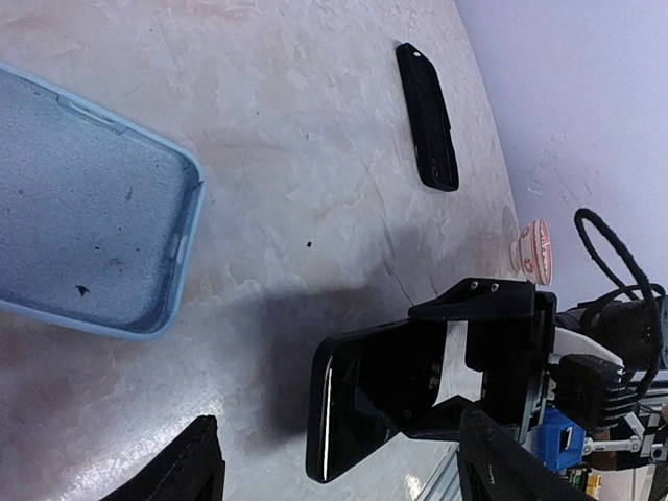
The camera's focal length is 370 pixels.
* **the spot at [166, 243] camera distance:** 5.3 in.
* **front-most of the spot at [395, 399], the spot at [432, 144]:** The spot at [395, 399].
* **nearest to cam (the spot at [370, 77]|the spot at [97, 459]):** The spot at [97, 459].
